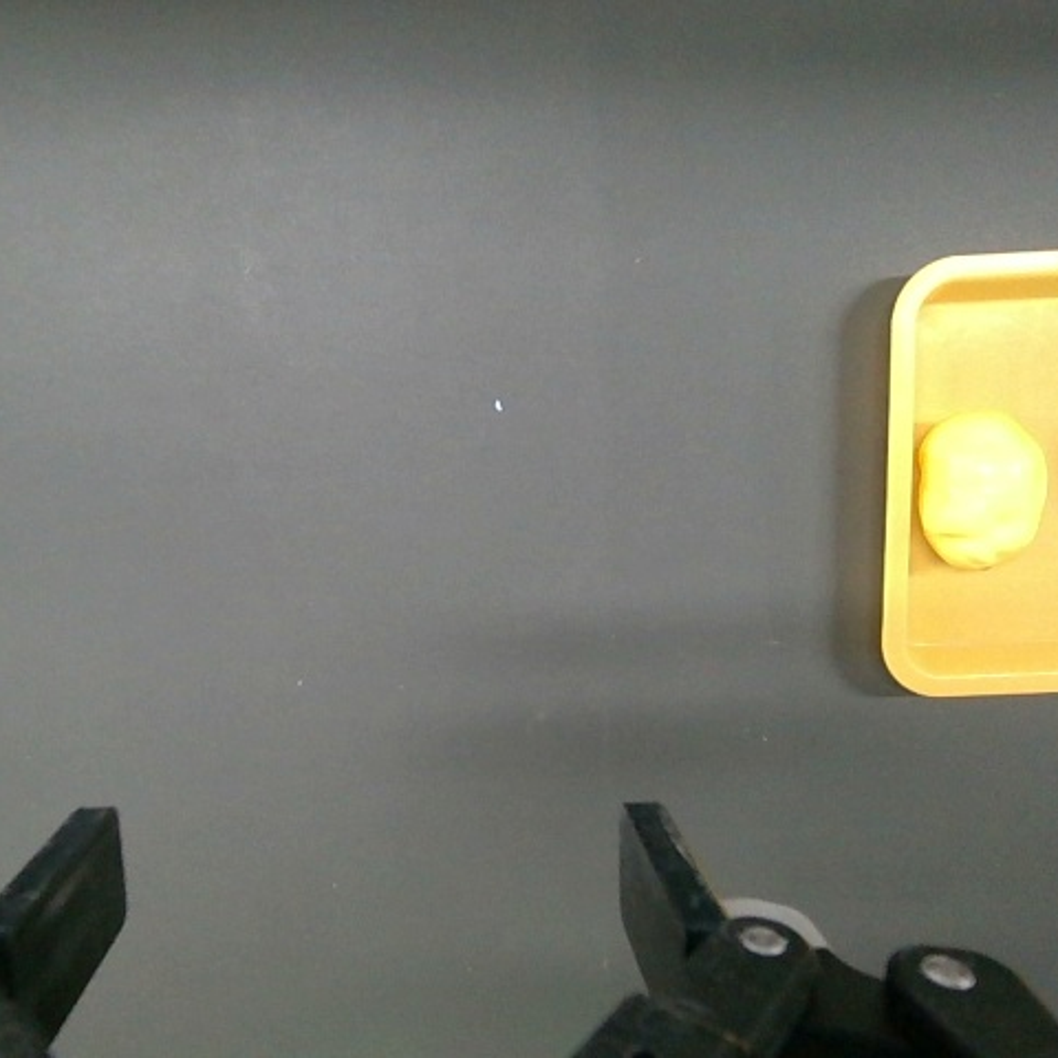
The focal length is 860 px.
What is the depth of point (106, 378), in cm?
53.6
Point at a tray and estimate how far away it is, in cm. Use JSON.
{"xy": [1010, 331], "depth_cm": 51.5}
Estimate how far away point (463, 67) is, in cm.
50.3
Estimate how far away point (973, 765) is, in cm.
56.0
